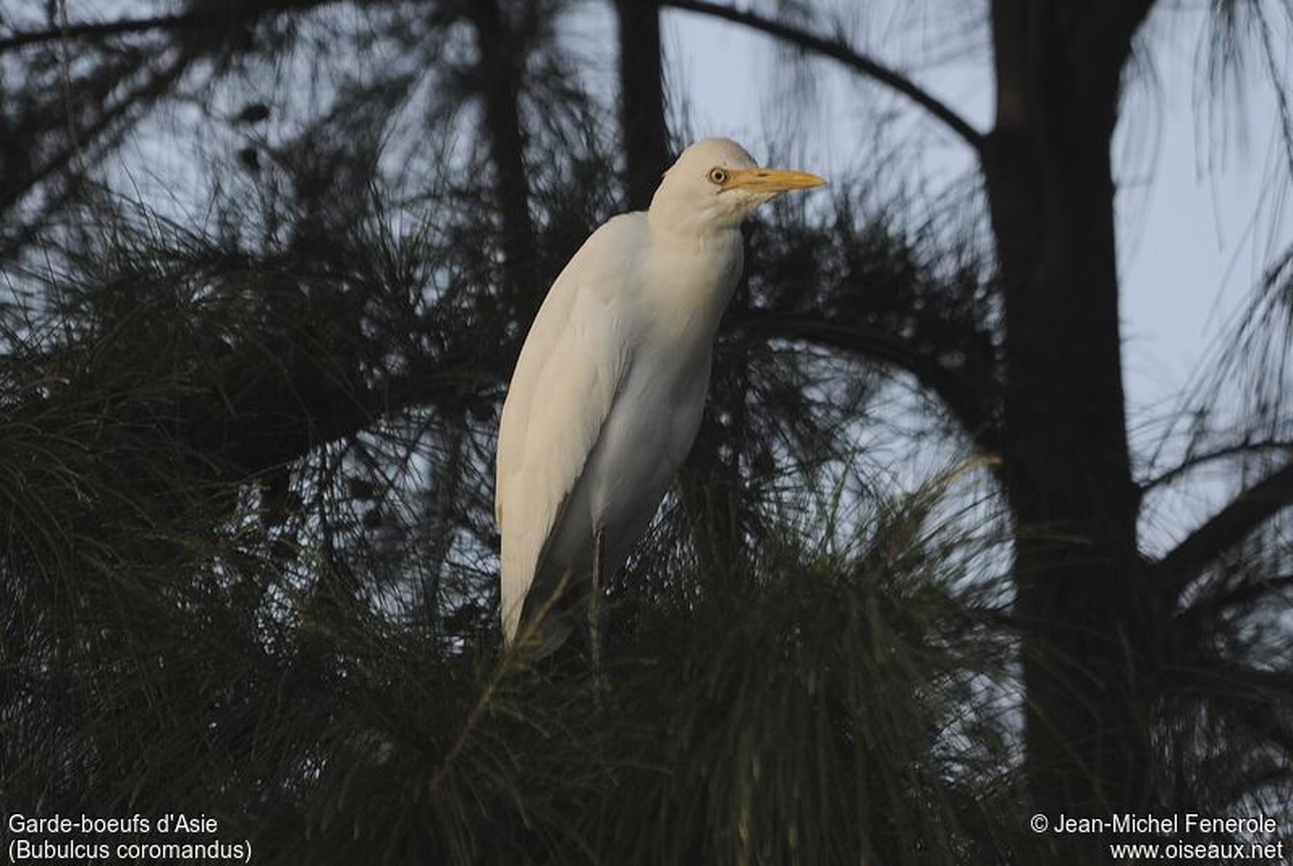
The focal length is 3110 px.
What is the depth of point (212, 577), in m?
1.55
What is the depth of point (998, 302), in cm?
204.4
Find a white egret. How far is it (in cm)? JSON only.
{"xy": [621, 382], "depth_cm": 184.4}
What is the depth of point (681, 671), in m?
1.47
